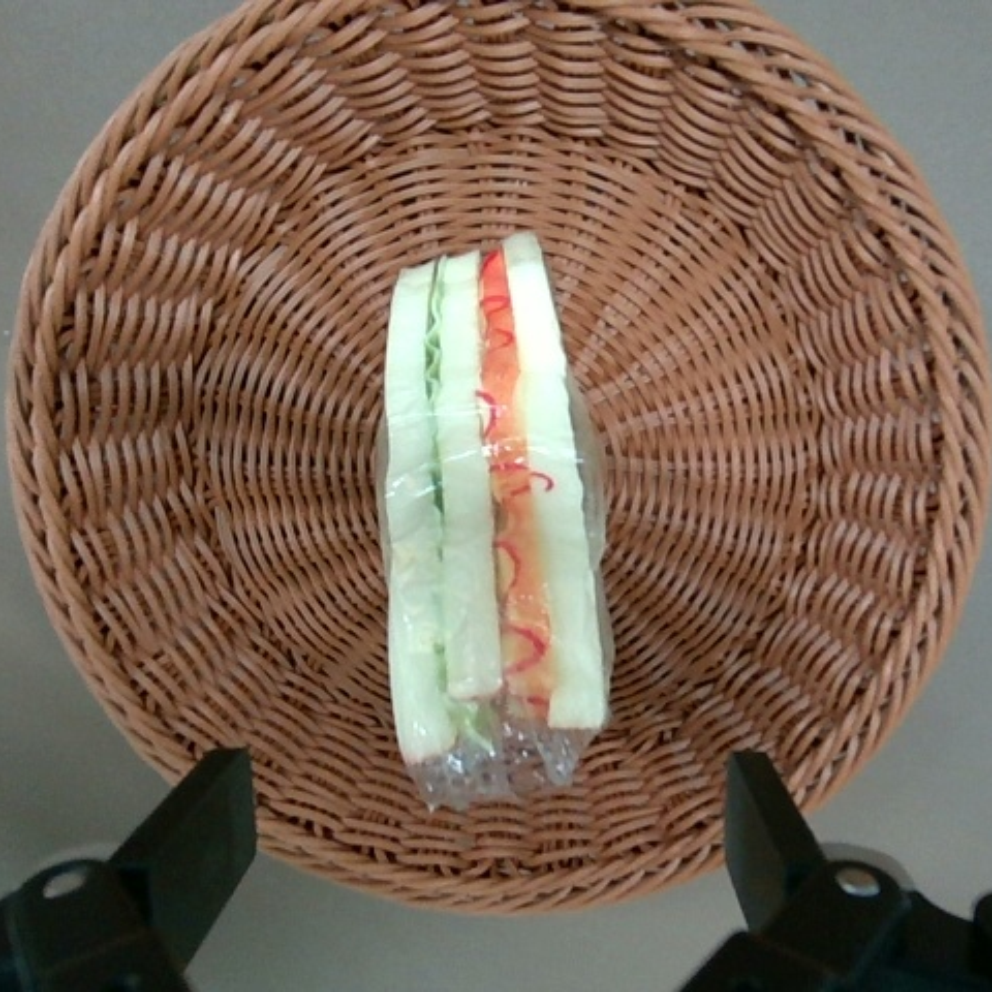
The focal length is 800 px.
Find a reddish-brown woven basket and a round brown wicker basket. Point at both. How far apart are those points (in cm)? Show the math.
Reddish-brown woven basket: pixel (798, 414), depth ≈ 27.4 cm
Round brown wicker basket: pixel (819, 373), depth ≈ 26.8 cm
Gap across the image ≈ 1.4 cm
Depth gap = 27.4 − 26.8 = 0.6 cm
Straight-line distance = √(gap across the image² + depth gap²) = √(1.4² + 0.6²) = 1.5 cm
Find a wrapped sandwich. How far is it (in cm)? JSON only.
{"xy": [492, 507], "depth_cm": 19.4}
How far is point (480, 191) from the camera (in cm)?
25.9
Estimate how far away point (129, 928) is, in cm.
9.4
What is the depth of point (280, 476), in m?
0.28
